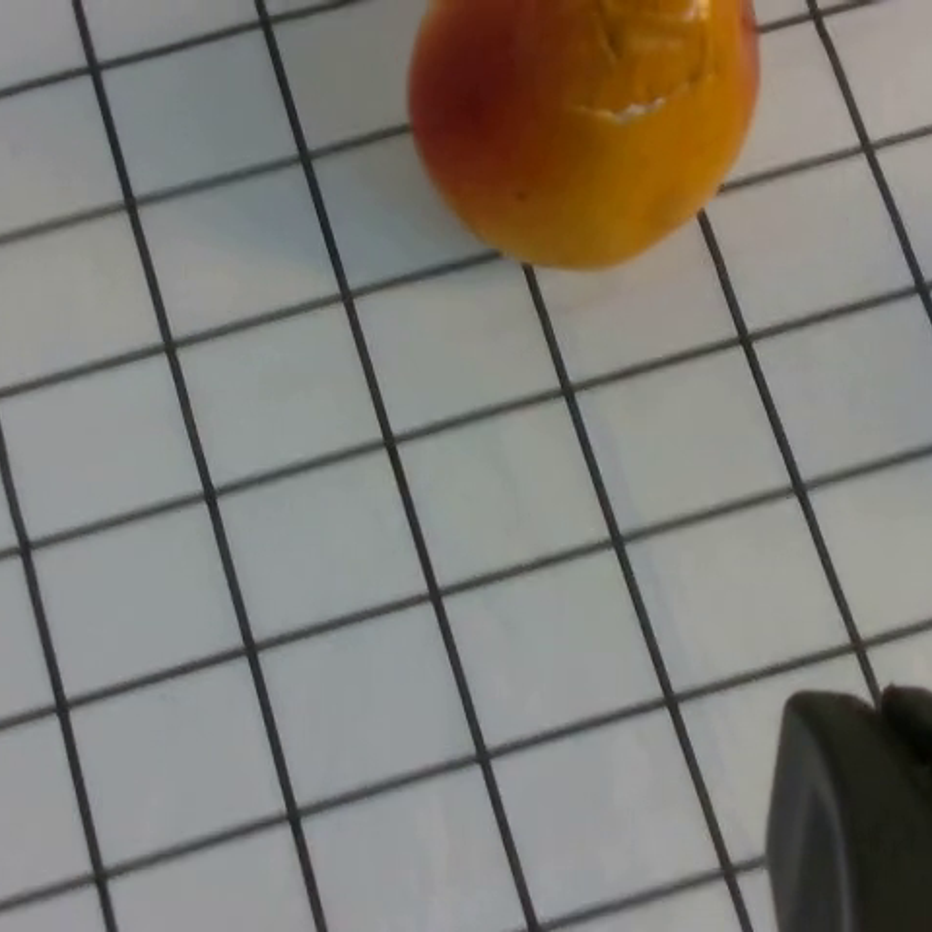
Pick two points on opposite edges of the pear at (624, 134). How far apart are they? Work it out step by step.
True size ≈ 8.5 cm
Edge pixels: (414, 134), (746, 134)
Size in the image = 746 − 414 = 332 px
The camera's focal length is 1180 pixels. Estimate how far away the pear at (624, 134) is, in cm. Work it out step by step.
Depth = focal length × true size ÷ size in the image = 1180 × 8.5 ÷ 332 = 30.2 cm
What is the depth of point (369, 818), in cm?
31.2
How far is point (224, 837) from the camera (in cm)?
31.1
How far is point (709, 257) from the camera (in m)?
0.348
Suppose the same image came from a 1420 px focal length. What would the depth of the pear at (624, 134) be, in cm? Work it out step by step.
Depth = focal length × true size ÷ size in the image = 1420 × 8.5 ÷ 332 = 36.4 cm
